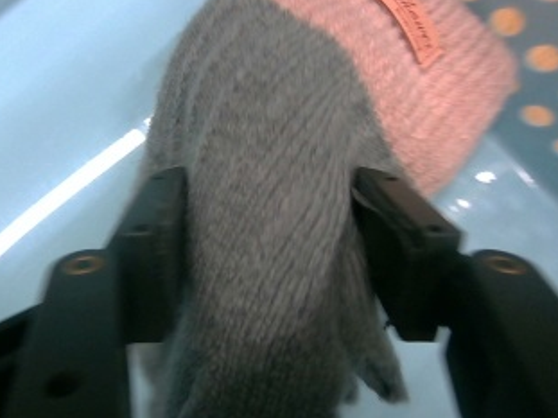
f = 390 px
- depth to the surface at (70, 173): 14.5 cm.
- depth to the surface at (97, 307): 6.0 cm.
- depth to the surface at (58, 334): 5.5 cm.
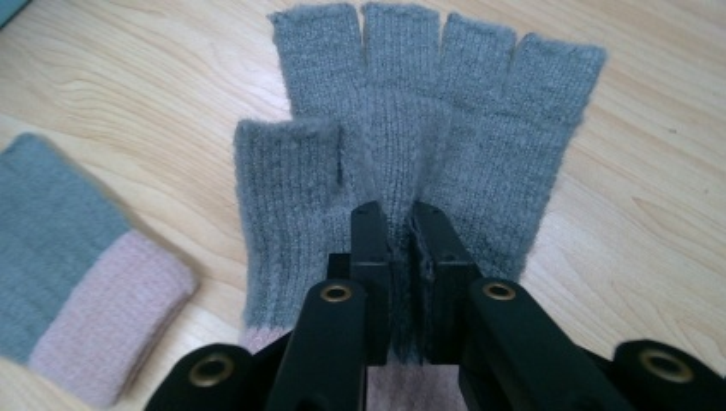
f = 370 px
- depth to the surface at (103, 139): 23.7 cm.
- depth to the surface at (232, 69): 25.1 cm.
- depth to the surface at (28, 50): 25.4 cm.
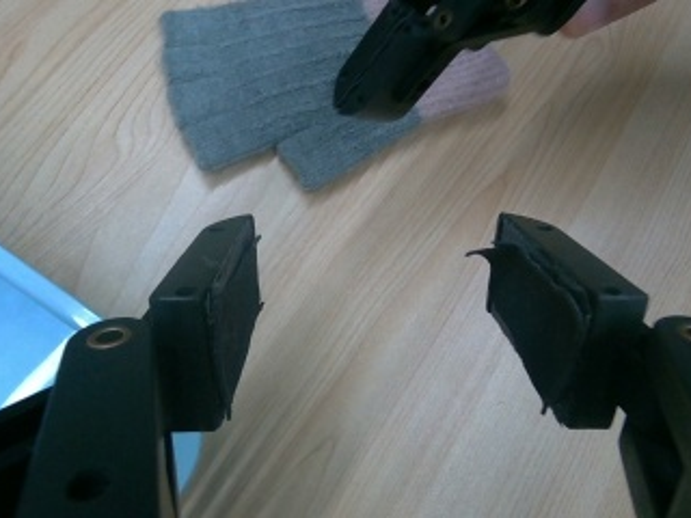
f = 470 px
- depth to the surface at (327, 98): 22.0 cm.
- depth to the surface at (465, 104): 23.7 cm.
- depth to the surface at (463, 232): 21.7 cm.
